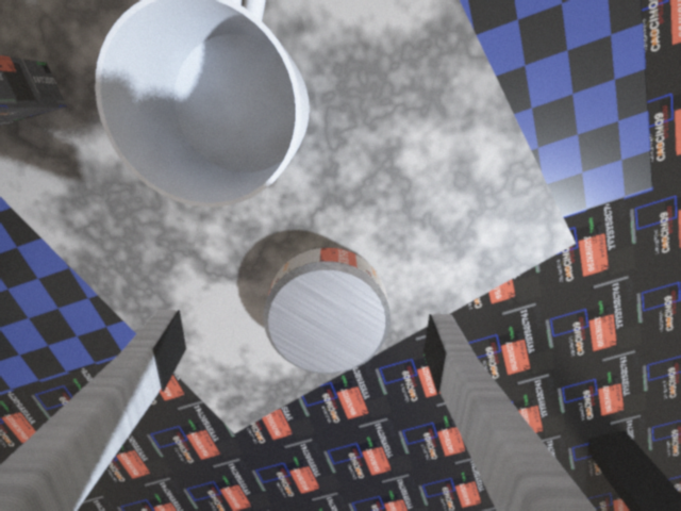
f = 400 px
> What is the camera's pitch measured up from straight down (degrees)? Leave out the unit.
21
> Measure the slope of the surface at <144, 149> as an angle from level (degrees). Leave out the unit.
89
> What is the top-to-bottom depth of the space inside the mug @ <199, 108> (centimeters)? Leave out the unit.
7.7
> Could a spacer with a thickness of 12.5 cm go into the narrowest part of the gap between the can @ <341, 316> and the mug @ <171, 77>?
no
